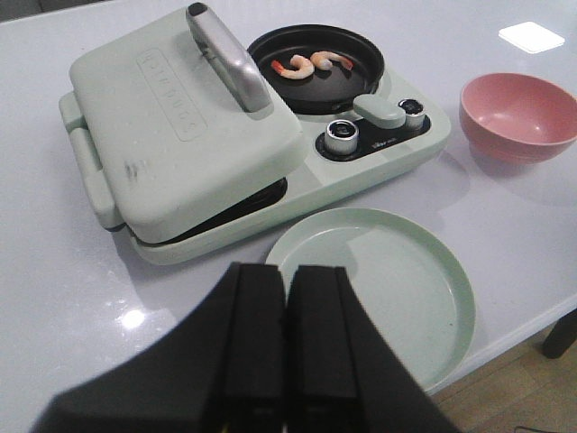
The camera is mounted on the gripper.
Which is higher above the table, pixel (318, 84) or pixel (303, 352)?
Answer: It's pixel (303, 352).
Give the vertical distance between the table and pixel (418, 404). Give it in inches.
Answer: It's 11.5 inches up.
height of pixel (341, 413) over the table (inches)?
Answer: It's 11.4 inches up.
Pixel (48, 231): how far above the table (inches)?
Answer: Its height is 0.0 inches.
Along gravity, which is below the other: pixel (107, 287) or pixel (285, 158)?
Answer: Pixel (107, 287) is lower.
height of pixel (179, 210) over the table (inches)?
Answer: It's 3.8 inches up.
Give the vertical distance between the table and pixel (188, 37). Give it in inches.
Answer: Its height is 5.1 inches.
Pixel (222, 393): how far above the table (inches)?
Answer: Its height is 11.4 inches.
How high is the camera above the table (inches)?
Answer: The camera is at 14.4 inches.
